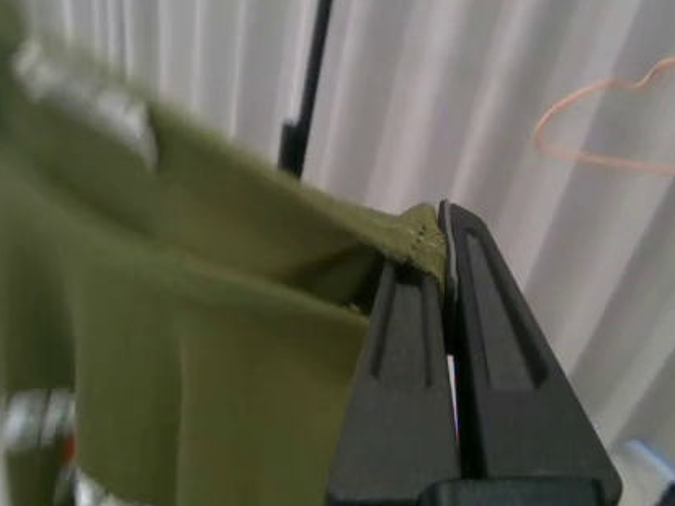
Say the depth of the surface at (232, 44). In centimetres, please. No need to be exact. 166 cm.
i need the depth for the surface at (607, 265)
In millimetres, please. 1192 mm.
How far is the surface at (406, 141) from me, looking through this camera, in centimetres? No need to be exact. Estimated at 142 cm.
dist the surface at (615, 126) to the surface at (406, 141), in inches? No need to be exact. ~21 in
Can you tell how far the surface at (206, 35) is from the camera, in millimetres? It's roughly 1676 mm from the lens.
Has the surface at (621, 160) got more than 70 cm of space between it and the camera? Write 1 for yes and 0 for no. 1
